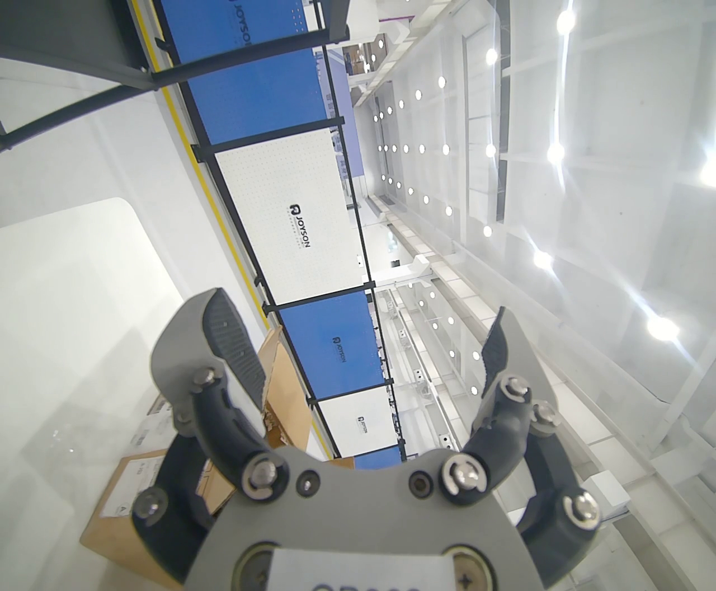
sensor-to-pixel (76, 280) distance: 0.35 meters
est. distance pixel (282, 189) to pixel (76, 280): 2.31 meters
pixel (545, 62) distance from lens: 2.98 meters
